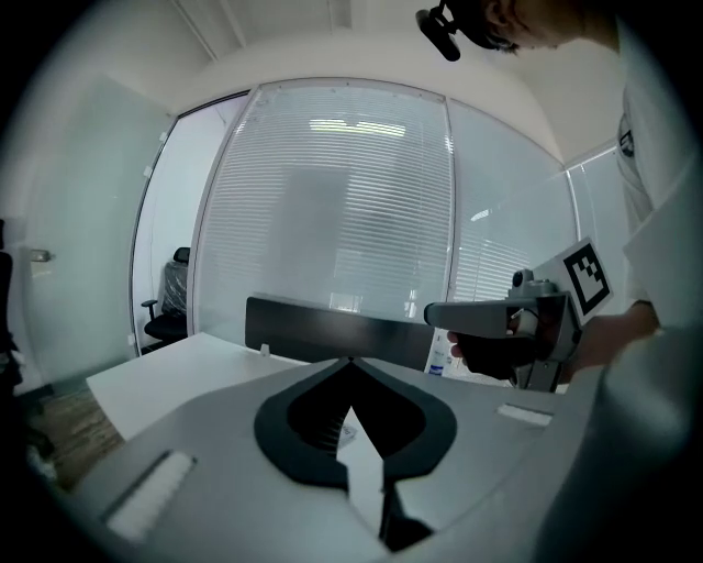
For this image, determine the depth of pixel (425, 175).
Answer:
It's roughly 67.2 centimeters from the lens.
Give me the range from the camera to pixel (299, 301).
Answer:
It's about 68.4 centimeters away.
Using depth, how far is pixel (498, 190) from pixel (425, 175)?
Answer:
I'd say 44.3 centimeters.
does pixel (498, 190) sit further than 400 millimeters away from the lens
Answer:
Yes
